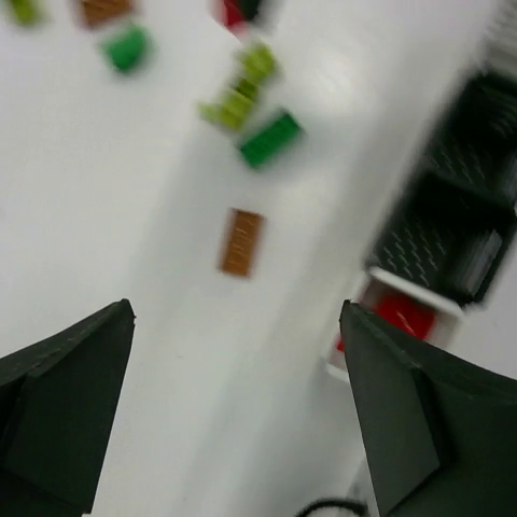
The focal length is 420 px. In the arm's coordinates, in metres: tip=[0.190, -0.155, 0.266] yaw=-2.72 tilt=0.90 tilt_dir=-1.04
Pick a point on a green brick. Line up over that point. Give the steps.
Green brick: pixel (282, 129)
Going straight down, the gripper lands at: (284, 282)
Offset right in the image ≈ 0.001 m
Offset up in the image ≈ 0.149 m
Image right, in the arm's axes = (cos(yaw), sin(yaw)) = (cos(-2.72), sin(-2.72)) = (-0.912, -0.409)
Image up, in the arm's axes = (-sin(yaw), cos(yaw)) = (0.409, -0.912)
Move = offset right × image right + offset up × image up = 0.001 × (-0.912, -0.409) + 0.149 × (0.409, -0.912) = (0.060, -0.136) m
Goal = tip + move = (0.190, -0.155) + (0.060, -0.136) = (0.250, -0.291) m
Length of the move = √(0.060² + (-0.136)²) = 0.149 m
Lined up to begin with (within 0.02 m)? 0.149 ≥ 0.02, so no
